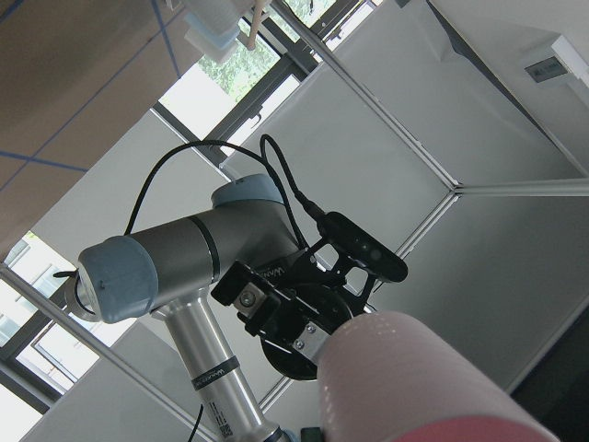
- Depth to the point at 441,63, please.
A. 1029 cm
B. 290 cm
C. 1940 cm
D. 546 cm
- B
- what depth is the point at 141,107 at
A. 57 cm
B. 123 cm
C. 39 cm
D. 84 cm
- B
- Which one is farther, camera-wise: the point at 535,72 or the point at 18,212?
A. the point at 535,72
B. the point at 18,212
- A
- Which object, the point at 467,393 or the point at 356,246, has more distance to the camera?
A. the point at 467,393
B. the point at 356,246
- B
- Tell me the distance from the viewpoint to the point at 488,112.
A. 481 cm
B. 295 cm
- B
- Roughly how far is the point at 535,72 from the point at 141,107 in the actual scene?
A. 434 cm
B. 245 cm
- B
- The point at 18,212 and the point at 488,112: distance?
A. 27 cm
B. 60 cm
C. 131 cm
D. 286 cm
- D
